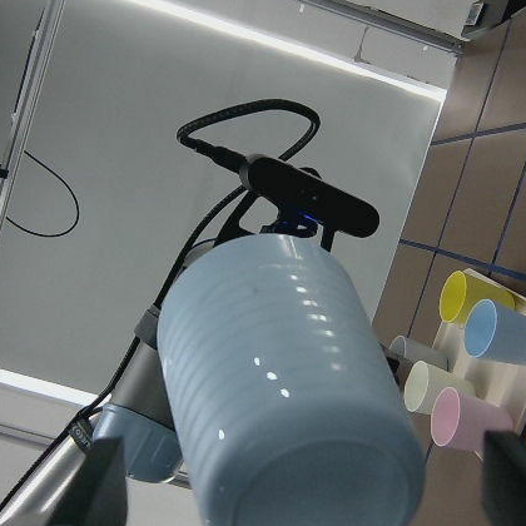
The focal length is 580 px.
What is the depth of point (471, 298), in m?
0.81
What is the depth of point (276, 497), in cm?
16.6
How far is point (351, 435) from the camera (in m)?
0.17
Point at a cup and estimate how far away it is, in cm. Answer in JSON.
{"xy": [499, 335], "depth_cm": 70.1}
